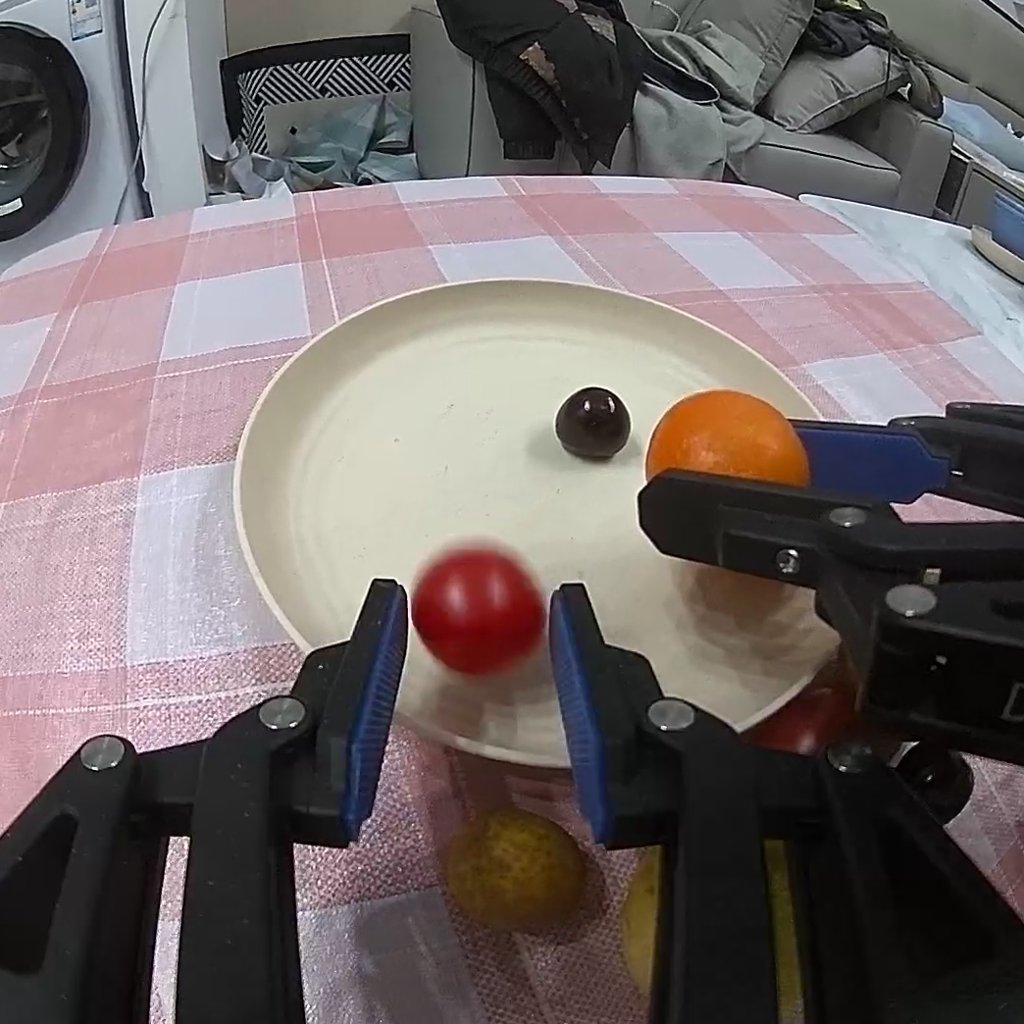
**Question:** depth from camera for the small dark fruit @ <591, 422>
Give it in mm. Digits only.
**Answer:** 194

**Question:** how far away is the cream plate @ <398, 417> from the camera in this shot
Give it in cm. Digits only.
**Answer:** 21.3

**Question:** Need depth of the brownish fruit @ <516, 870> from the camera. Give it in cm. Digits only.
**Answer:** 9.3

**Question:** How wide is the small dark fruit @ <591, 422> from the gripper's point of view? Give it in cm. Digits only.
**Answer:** 2.6

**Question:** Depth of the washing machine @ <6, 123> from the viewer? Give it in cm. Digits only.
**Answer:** 96.7

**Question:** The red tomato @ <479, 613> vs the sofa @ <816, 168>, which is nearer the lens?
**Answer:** red tomato

